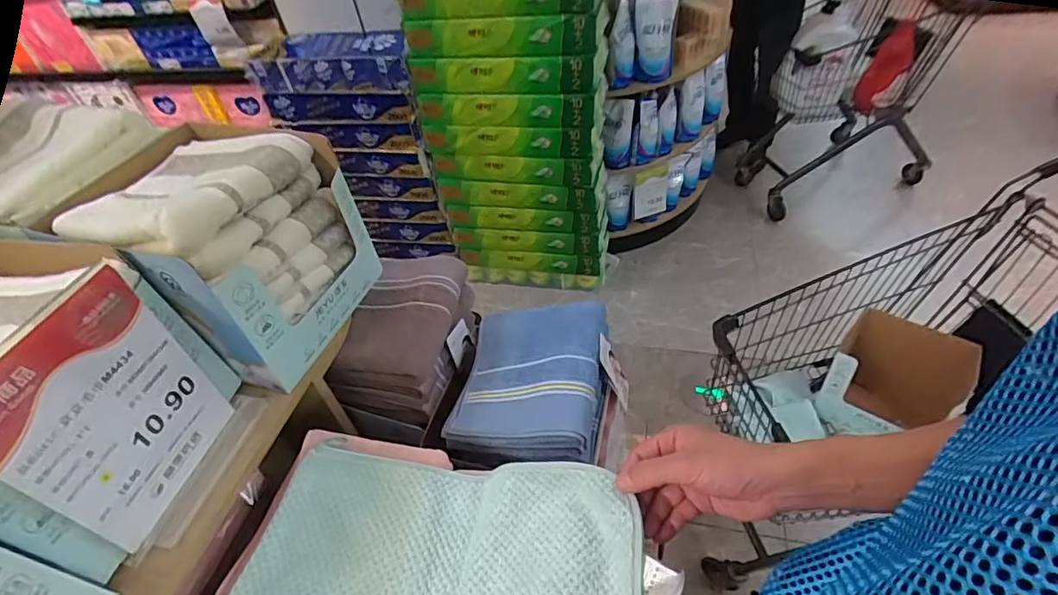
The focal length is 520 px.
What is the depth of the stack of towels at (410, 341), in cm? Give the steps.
Opposite edges: (441, 254), (372, 413)
Actual size ~ 23.1 cm
Size in pixels = sqrt((441 - 372)**2 + (413 - 254)**2) = 173 px
Depth = focal length * actual size / size in pixels = 520 * 23.1 / 173 = 69.4 cm
